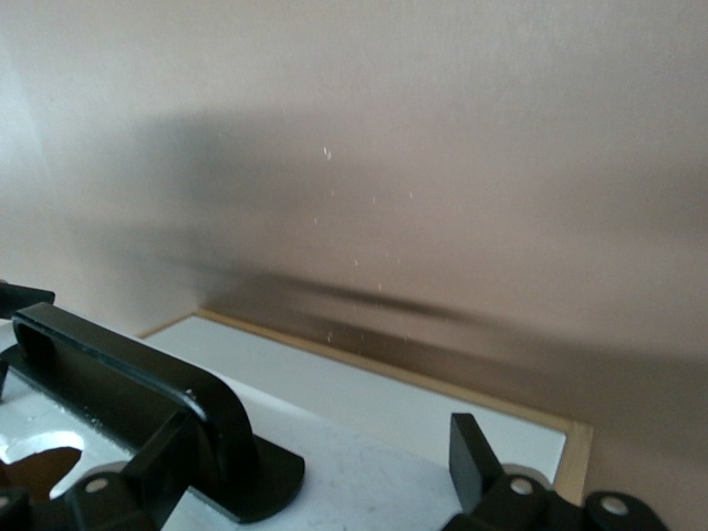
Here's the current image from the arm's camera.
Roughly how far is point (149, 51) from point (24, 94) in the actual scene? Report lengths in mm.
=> Approximately 240 mm.
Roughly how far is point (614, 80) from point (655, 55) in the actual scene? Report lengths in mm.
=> Approximately 14 mm.
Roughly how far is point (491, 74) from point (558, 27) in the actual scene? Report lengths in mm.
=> Approximately 31 mm.
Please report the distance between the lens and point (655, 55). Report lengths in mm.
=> It's roughly 160 mm from the lens.
